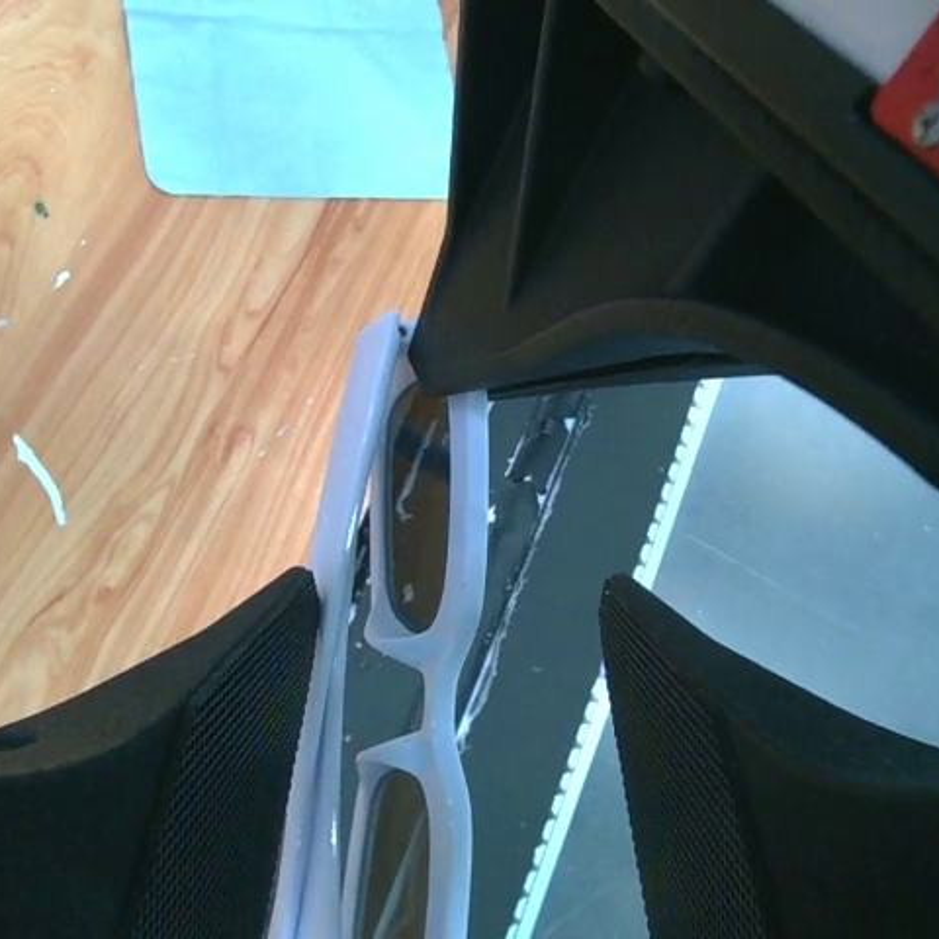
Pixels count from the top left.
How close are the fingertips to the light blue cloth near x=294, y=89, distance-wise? About 27.3 centimetres
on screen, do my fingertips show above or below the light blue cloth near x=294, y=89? Below
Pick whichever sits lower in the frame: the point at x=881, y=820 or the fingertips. The point at x=881, y=820
